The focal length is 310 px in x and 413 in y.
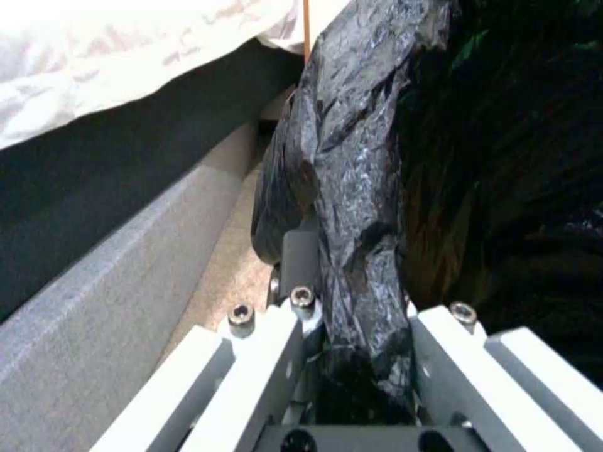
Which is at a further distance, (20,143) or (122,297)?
(122,297)

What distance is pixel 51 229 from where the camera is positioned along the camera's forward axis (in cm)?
30.9

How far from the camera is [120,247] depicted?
38.1cm

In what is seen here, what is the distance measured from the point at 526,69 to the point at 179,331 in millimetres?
504

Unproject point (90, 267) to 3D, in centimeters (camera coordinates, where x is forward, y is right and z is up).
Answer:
(34.9, -24.0, -3.6)

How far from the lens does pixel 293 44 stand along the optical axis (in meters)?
0.723

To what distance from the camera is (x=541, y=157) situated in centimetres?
17.8

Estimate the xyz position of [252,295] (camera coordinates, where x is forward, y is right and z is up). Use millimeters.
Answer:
(582, -90, -99)

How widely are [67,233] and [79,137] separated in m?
0.079

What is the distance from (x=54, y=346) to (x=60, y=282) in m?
0.054

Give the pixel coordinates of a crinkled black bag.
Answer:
(352, 164)

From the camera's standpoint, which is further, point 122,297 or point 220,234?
point 220,234

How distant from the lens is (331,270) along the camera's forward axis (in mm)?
93

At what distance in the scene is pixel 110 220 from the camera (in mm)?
379

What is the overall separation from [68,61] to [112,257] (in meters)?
0.175

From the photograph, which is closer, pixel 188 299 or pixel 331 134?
pixel 331 134

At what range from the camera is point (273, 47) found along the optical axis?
696 mm

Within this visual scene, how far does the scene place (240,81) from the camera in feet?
2.016
